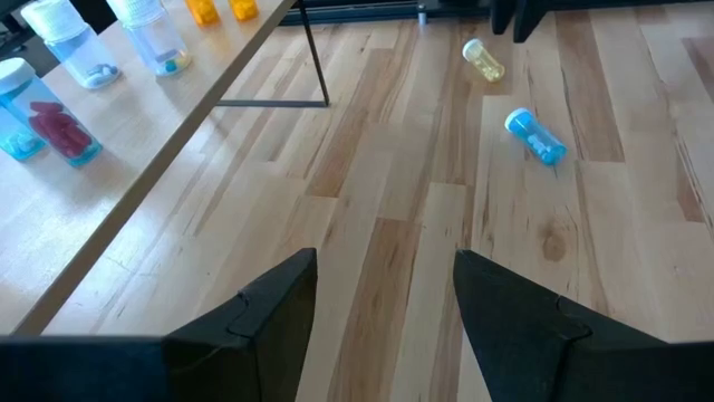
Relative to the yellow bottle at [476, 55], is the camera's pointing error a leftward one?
Yes.
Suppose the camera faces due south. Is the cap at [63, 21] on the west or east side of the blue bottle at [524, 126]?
East.
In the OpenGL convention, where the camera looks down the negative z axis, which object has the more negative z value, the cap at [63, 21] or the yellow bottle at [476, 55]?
The yellow bottle.
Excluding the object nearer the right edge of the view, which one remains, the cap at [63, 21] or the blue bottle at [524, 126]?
The cap.
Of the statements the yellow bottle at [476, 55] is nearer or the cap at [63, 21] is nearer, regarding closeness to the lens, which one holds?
The cap is nearer.
